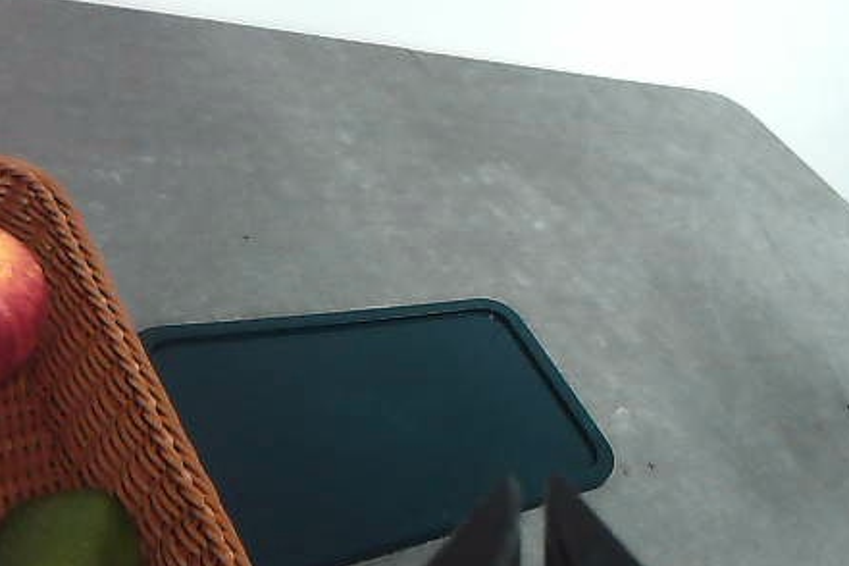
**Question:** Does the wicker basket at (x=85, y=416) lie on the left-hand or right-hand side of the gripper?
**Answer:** Left.

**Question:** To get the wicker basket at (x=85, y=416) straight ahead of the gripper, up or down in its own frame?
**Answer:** The gripper should go down.

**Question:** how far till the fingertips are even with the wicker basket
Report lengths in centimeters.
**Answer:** 24.8 cm in the pointing direction.

